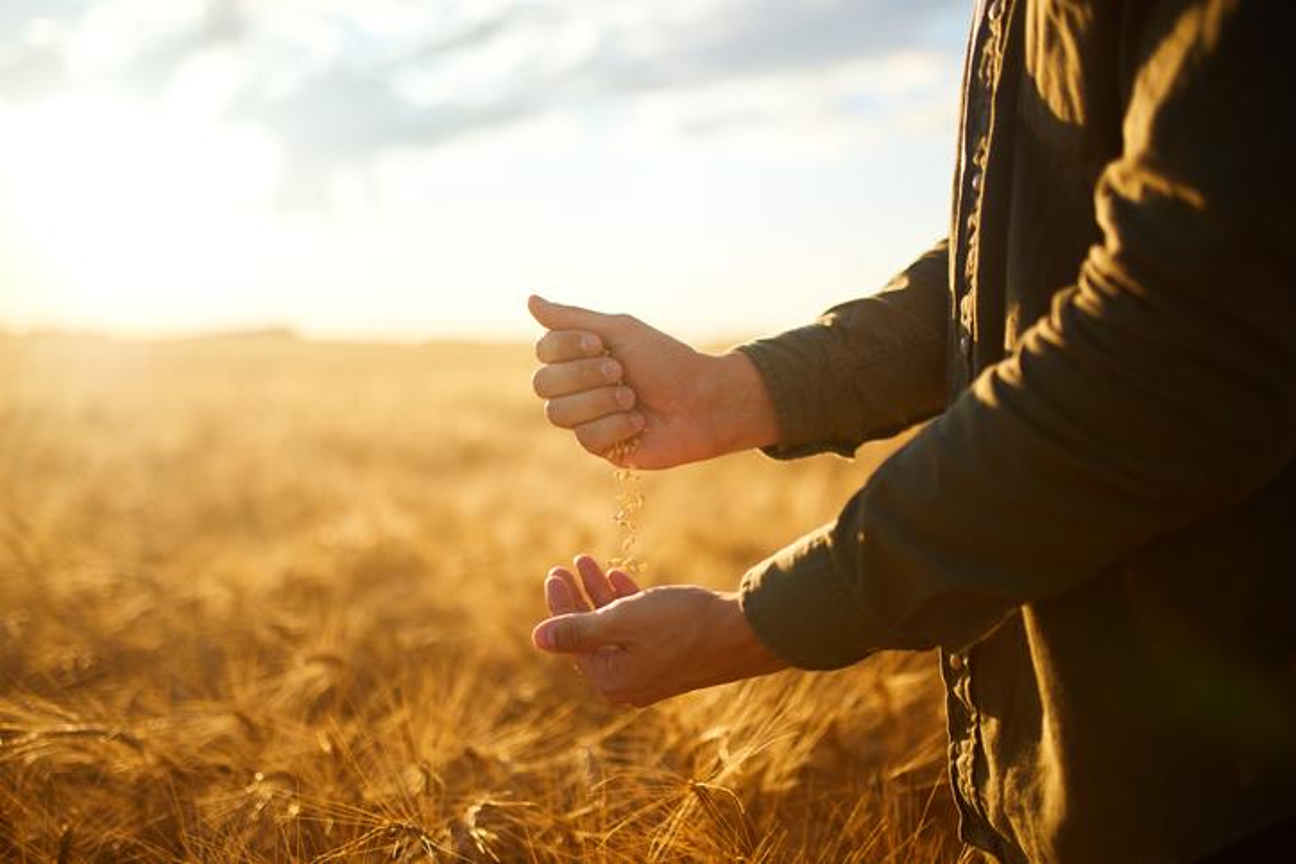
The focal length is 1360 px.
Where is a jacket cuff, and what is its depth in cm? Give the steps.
Position in the image: (806, 607)
Opposite edges: (767, 559), (851, 662)
Size in the image = √((851 - 767)² + (662 - 559)²) = 133 px
Real size ≈ 11.0 cm
Depth = focal length · real size / size in the image = 1360 · 11.0 / 133 = 112.5 cm
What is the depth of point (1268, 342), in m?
0.937
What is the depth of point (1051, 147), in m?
1.083
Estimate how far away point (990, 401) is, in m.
1.016
